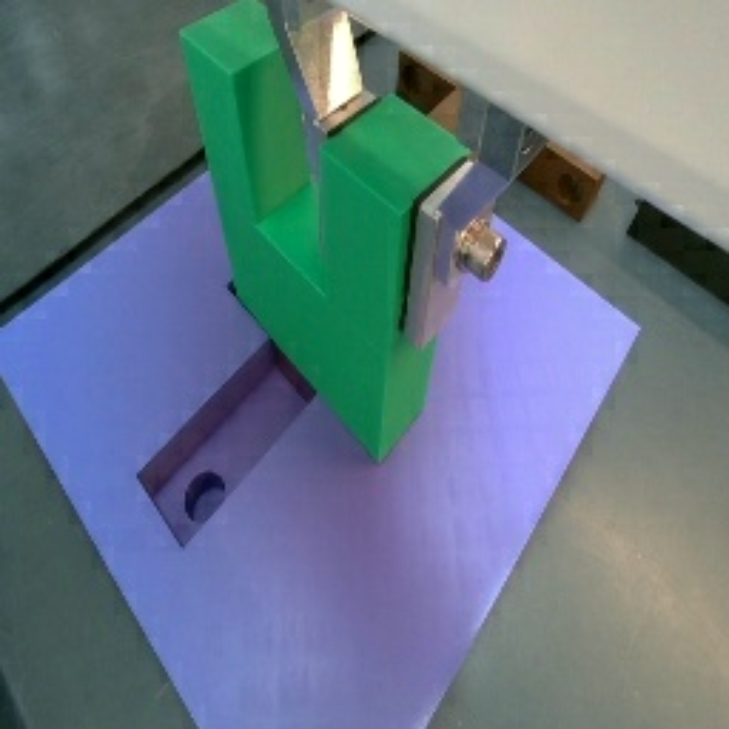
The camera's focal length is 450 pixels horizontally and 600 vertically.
Input: Can you tell how much farther the camera is from the surface at (622, 676) than from the surface at (203, 619) (millimetres)? Tell me briefly.
Output: Around 42 millimeters deeper.
Input: How far away does the surface at (556, 644) sit from the point where this was shot (millimetres)? Tell me briefly.
Output: Maybe 211 millimeters.
Input: In this picture, how far from the camera is the surface at (687, 573) (millimetres)? Tell me briefly.
Output: It's 226 millimeters away.
